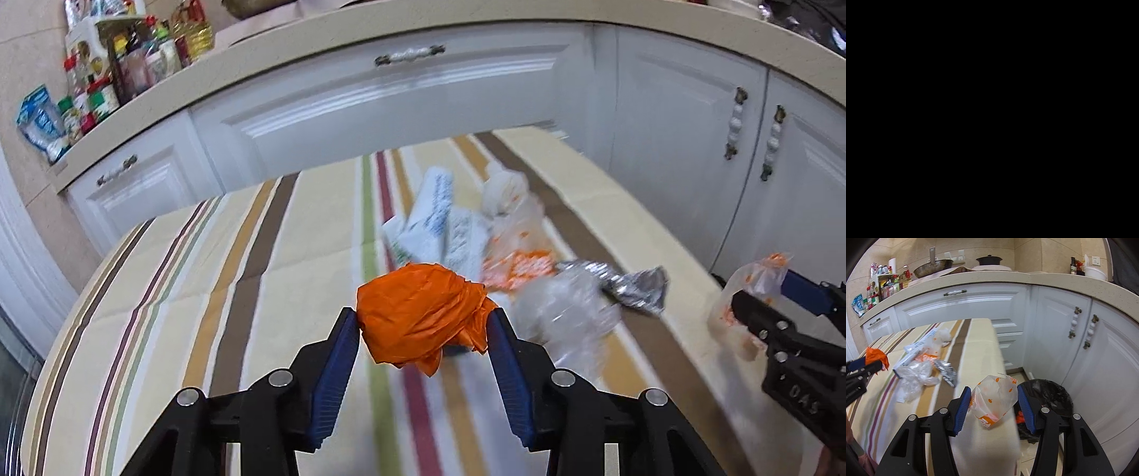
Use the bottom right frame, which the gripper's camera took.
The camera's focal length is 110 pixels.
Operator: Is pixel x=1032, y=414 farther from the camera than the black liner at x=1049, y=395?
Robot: no
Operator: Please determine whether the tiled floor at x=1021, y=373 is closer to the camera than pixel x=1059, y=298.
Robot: no
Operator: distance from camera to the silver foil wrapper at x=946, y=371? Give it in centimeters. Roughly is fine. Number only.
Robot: 17
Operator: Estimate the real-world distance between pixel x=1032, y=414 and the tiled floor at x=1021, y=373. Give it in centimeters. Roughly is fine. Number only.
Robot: 91
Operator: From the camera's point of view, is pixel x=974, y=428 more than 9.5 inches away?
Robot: no
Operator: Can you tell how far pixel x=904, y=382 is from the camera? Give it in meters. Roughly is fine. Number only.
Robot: 0.14
